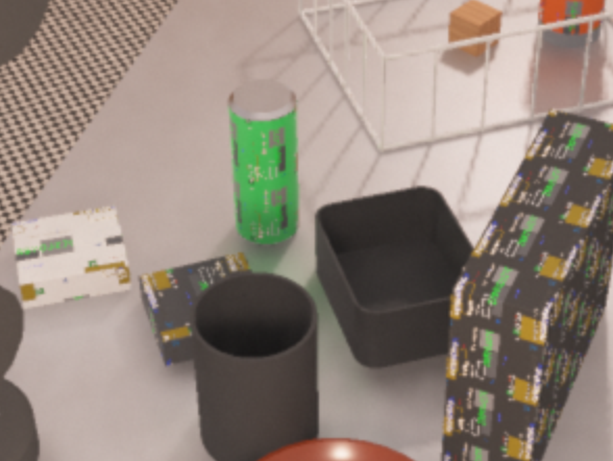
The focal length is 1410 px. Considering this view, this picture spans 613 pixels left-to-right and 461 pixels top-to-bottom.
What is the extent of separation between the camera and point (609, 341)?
1072 millimetres

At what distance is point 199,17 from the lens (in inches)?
56.00

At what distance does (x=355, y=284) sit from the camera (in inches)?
43.94

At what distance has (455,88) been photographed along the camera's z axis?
4.332 ft

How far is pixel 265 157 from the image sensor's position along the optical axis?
1.092 meters

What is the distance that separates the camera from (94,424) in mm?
1012

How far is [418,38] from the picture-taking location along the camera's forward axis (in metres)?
1.386

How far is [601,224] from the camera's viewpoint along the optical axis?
3.147 feet

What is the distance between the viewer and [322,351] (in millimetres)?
1066
